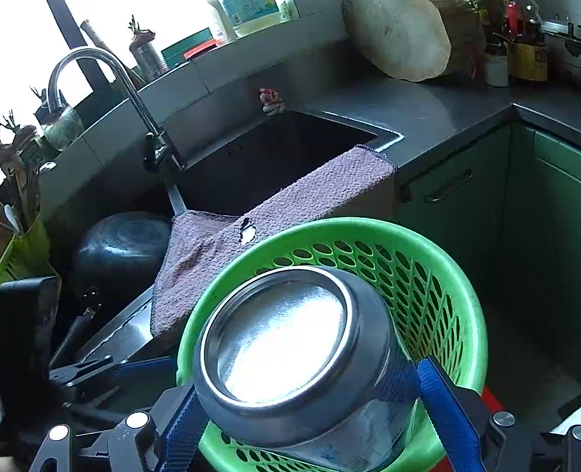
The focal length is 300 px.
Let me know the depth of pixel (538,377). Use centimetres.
63.5 centimetres.
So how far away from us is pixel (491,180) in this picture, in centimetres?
54.2 centimetres.
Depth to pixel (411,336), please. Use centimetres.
34.4 centimetres.
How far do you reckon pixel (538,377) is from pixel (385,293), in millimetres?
824 millimetres.
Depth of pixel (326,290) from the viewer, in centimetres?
9.5 centimetres.
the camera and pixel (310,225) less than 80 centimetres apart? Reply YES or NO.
YES.
